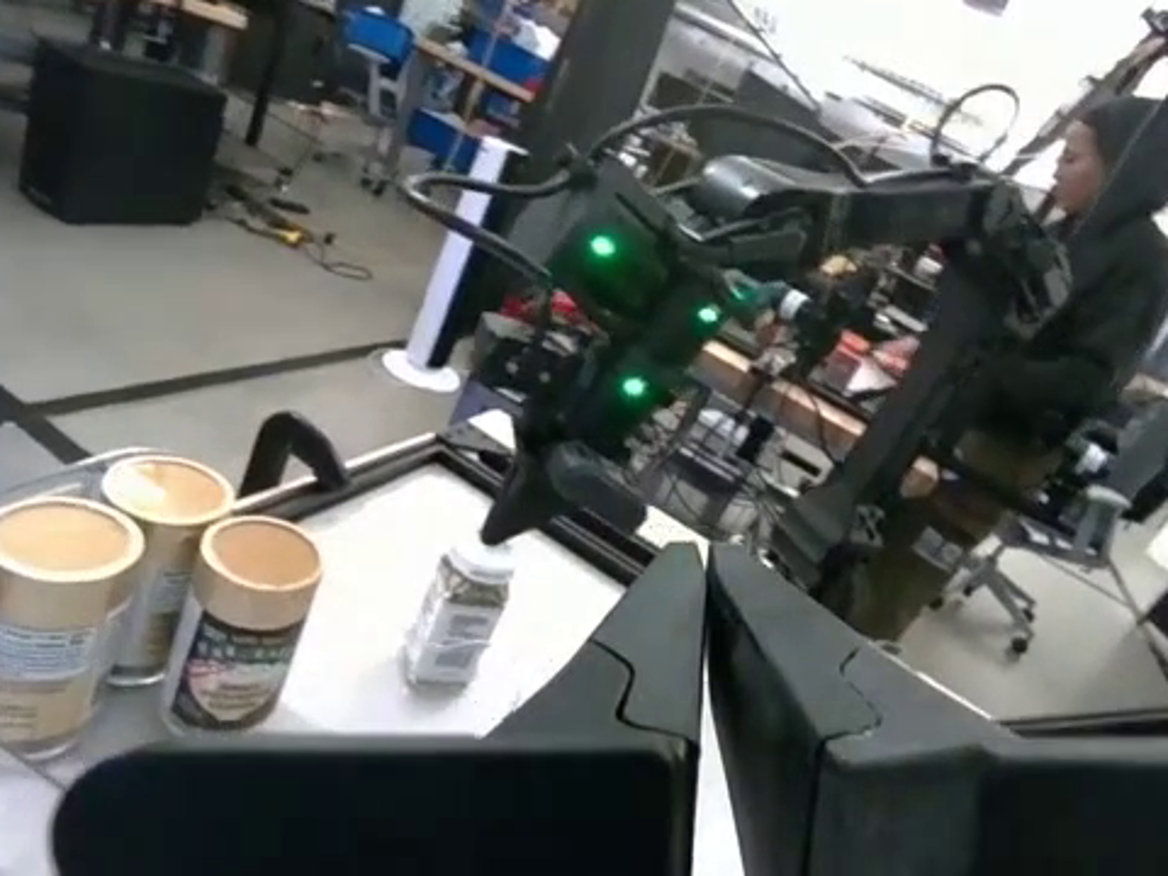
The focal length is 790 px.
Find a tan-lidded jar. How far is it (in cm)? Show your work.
Location: (259, 558)
Opposite edges: (184, 613), (294, 644)
Span in the image = sqrt((294 - 184)^2 + (644 - 613)^2) = 114 px
Actual span: about 5.3 cm
Depth = focal length * actual span / span in the image = 790 * 5.3 / 114 = 36.7 cm
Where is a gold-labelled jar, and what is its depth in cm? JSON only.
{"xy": [59, 546], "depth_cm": 33.8}
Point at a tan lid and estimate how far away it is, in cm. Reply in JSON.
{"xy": [169, 490], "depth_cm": 39.8}
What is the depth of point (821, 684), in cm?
6.6
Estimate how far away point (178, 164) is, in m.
3.241
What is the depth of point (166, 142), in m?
3.133
